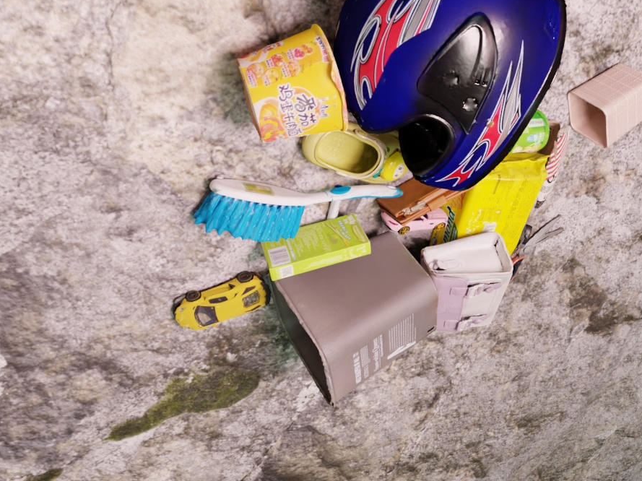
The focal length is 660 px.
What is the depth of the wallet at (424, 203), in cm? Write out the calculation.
Edges: (401, 225), (461, 191)
Real span ≈ 10.9 cm
Span in the image = sqrt((461 - 401)^2 + (225 - 191)^2) = 69 px
Distance from the camera = focal length * real span / span in the image = 660 * 10.9 / 69 = 104.3 cm
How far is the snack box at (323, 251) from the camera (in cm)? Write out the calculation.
Edges: (266, 260), (364, 232)
Real span ≈ 15.7 cm
Span in the image = sqrt((364 - 266)^2 + (260 - 232)^2) = 102 px
Distance from the camera = focal length * real span / span in the image = 660 * 15.7 / 102 = 101.6 cm
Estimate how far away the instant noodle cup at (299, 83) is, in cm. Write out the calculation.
Edges: (312, 24), (341, 130)
Real span ≈ 13.8 cm
Span in the image = sqrt((341 - 312)^2 + (130 - 24)^2) = 110 px
Distance from the camera = focal length * real span / span in the image = 660 * 13.8 / 110 = 82.8 cm
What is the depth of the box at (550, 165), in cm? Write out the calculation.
Edges: (561, 125), (534, 207)
Real span ≈ 15.3 cm
Span in the image = sqrt((561 - 534)^2 + (207 - 125)^2) = 86 px
Distance from the camera = focal length * real span / span in the image = 660 * 15.3 / 86 = 117.4 cm
